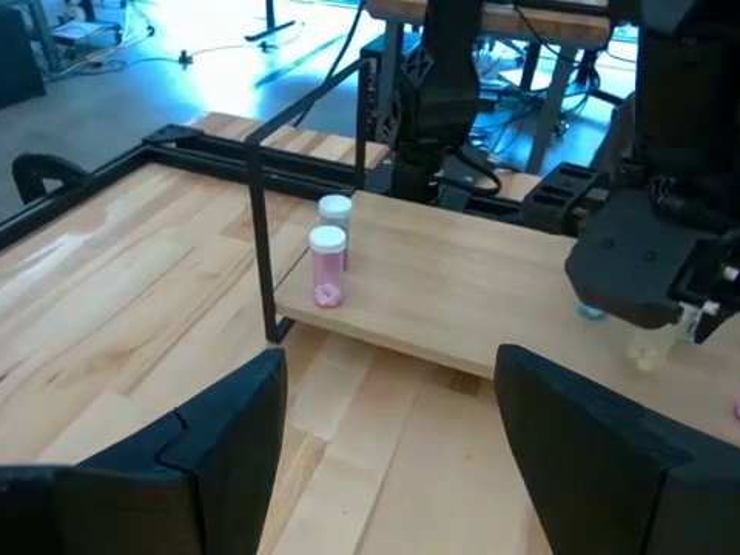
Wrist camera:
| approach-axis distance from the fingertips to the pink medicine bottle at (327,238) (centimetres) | 25.1 |
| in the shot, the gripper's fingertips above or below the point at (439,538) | above |
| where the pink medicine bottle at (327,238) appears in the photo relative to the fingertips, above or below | above |
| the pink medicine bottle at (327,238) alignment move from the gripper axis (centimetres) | left by 2.3, down by 3.7 |
